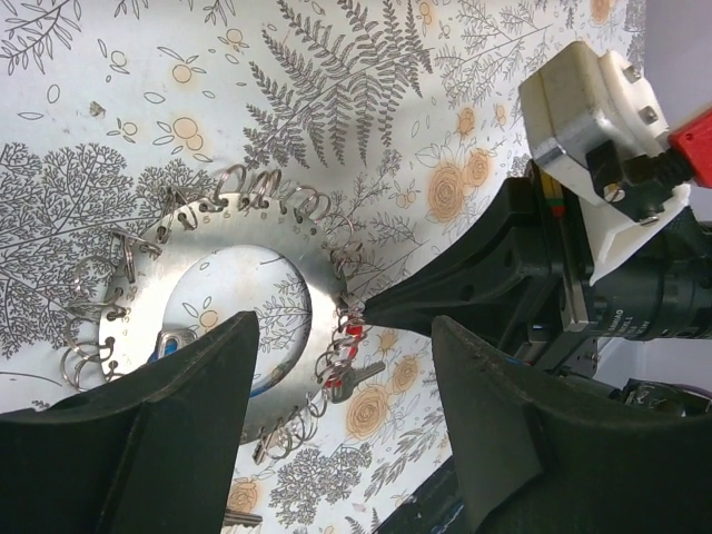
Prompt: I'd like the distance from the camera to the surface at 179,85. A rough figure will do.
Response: 200 mm or so.

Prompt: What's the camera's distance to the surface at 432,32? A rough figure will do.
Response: Around 291 mm.

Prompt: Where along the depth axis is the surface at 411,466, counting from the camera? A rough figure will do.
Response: The surface at 411,466 sits about 363 mm away.

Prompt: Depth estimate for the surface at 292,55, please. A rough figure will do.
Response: Around 232 mm.

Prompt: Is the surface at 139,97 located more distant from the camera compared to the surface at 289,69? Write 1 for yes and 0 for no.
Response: 0

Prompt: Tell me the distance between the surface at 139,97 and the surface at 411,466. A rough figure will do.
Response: They're about 329 mm apart.

